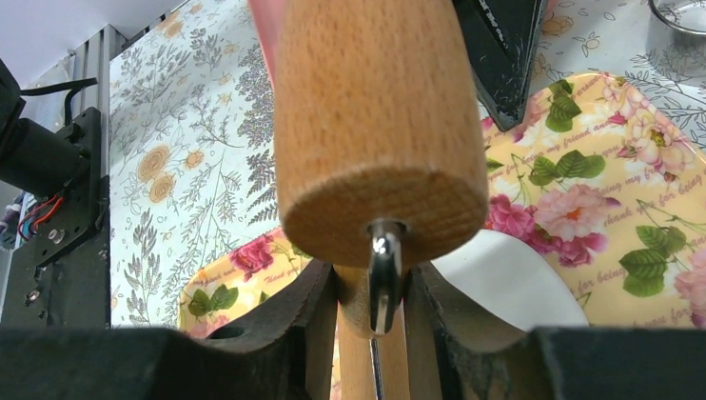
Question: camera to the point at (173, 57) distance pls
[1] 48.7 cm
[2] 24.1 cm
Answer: 1

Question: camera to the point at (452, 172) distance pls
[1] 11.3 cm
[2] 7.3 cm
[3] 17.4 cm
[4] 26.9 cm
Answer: 2

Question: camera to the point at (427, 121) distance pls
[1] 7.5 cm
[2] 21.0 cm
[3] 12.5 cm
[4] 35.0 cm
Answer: 1

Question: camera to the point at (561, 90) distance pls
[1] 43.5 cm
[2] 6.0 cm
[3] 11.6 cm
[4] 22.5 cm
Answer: 4

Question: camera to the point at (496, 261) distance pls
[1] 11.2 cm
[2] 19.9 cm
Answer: 2

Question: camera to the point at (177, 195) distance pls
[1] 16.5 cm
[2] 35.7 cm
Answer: 2

